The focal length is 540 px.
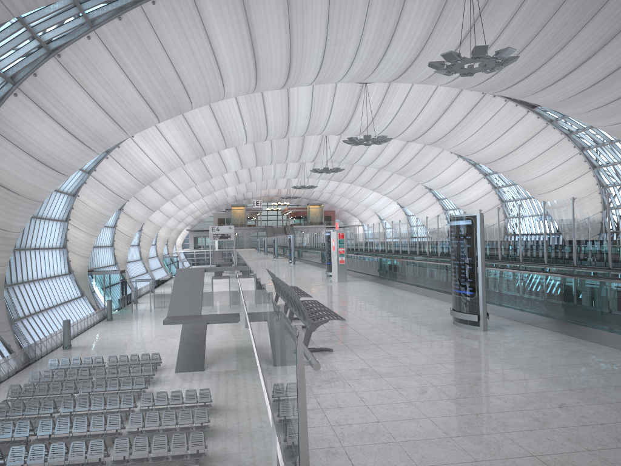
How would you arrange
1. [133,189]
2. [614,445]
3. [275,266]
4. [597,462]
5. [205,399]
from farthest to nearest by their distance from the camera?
1. [133,189]
2. [275,266]
3. [205,399]
4. [614,445]
5. [597,462]

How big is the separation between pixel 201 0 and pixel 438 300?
61.8 ft

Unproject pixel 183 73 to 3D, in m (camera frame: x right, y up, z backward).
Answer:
(-6.66, 8.38, -28.21)

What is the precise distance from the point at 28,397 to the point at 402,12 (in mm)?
25572

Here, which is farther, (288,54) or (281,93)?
(281,93)

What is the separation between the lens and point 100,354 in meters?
32.3

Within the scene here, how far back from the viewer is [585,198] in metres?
10.0

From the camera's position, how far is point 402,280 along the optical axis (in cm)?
1599

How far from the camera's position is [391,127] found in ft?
166

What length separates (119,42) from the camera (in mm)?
25014

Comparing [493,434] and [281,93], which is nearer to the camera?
[493,434]

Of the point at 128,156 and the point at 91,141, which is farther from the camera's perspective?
the point at 128,156

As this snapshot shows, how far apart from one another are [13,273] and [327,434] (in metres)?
36.0

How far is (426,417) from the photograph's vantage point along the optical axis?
4.55 metres

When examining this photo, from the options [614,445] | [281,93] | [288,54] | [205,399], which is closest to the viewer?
[614,445]

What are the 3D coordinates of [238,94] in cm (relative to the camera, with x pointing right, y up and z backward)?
(-460, 876, -3416)

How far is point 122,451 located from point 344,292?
7.88 m

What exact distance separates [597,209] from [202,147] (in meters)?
41.6

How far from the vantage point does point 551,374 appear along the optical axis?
5.81m

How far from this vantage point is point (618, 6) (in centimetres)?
2797

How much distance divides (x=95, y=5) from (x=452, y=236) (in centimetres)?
1967

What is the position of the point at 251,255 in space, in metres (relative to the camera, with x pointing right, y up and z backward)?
(-6.72, -2.54, -61.74)

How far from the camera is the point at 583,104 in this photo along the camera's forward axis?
35736 millimetres
